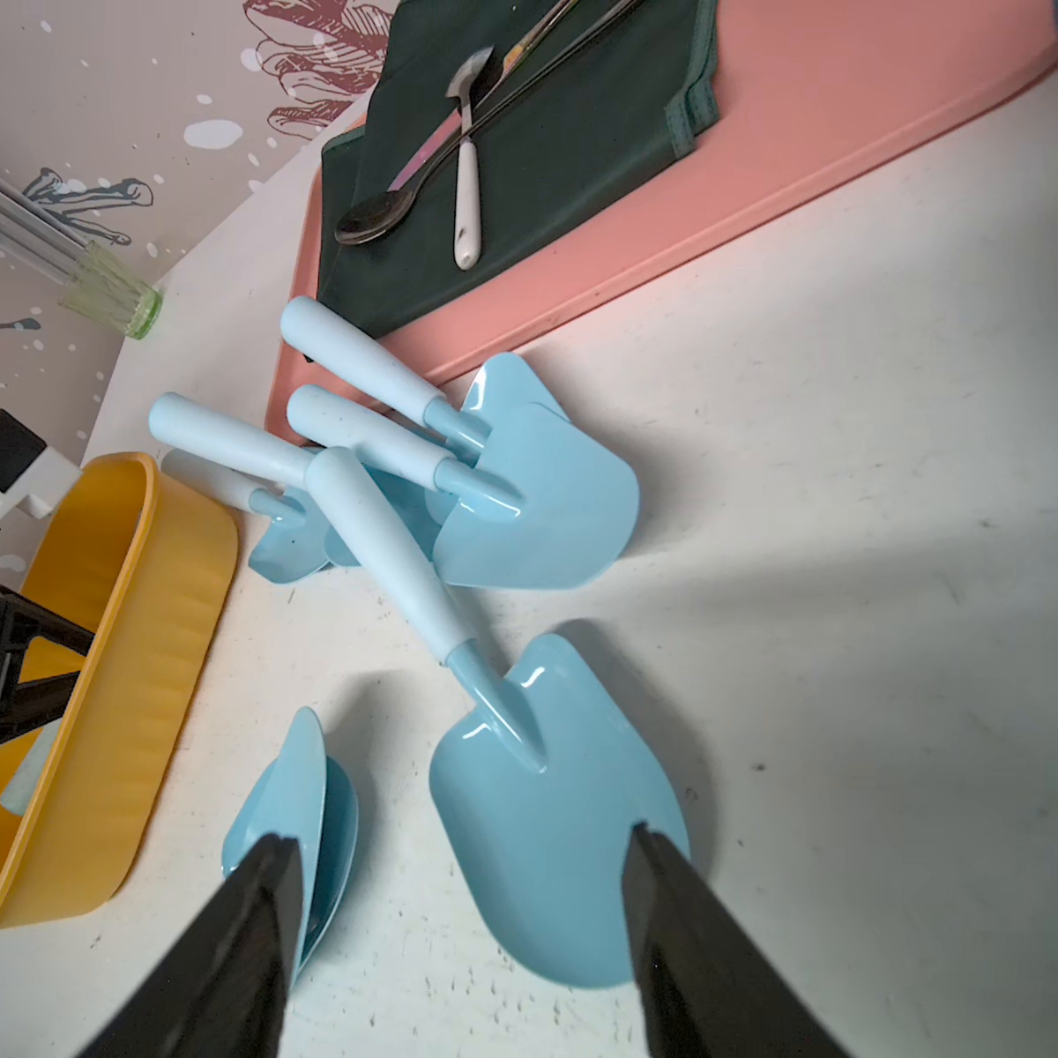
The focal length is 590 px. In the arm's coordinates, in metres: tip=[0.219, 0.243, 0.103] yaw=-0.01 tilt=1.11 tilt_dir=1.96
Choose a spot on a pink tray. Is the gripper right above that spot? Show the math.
Pink tray: pixel (843, 82)
Where the gripper would land: (674, 870)
Error right in the picture: about 0.104 m
Error up in the picture: about 0.229 m
Picture right, in the arm's axes = (cos(yaw), sin(yaw)) = (cos(-0.01), sin(-0.01)) = (1.000, -0.010)
Picture up, in the arm's axes = (-sin(yaw), cos(yaw)) = (0.010, 1.000)
Move = error right * picture right + error up * picture up = 0.104 * (1.000, -0.010) + 0.229 * (0.010, 1.000) = (0.106, 0.228) m
Target = tip + move = (0.219, 0.243) + (0.106, 0.228) = (0.325, 0.471) m
Length of the move = sqrt(0.106^2 + 0.228^2) = 0.251 m
Lined up (within 0.02 m)? 0.251 >= 0.02, so no
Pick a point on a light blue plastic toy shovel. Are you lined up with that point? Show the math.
Light blue plastic toy shovel: pixel (537, 526)
Where the gripper would land: (674, 870)
Error right in the picture: about -0.028 m
Error up in the picture: about 0.103 m
Picture right, in the arm's axes = (cos(yaw), sin(yaw)) = (cos(-0.01), sin(-0.01)) = (1.000, -0.010)
Picture up, in the arm's axes = (-sin(yaw), cos(yaw)) = (0.010, 1.000)
Move = error right * picture right + error up * picture up = -0.028 * (1.000, -0.010) + 0.103 * (0.010, 1.000) = (-0.027, 0.103) m
Target = tip + move = (0.219, 0.243) + (-0.027, 0.103) = (0.192, 0.346) m
Length of the move = sqrt((-0.027)^2 + 0.103^2) = 0.106 m
Lined up (within 0.02 m)? 0.106 >= 0.02, so no
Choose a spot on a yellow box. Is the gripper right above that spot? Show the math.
Yellow box: pixel (131, 570)
Where the gripper would land: (674, 870)
Error right in the picture: about -0.236 m
Error up in the picture: about 0.124 m
Picture right, in the arm's axes = (cos(yaw), sin(yaw)) = (cos(-0.01), sin(-0.01)) = (1.000, -0.010)
Picture up, in the arm's axes = (-sin(yaw), cos(yaw)) = (0.010, 1.000)
Move = error right * picture right + error up * picture up = -0.236 * (1.000, -0.010) + 0.124 * (0.010, 1.000) = (-0.235, 0.126) m
Target = tip + move = (0.219, 0.243) + (-0.235, 0.126) = (-0.016, 0.369) m
Length of the move = sqrt((-0.235)^2 + 0.126^2) = 0.267 m
Lined up (within 0.02 m)? 0.267 >= 0.02, so no
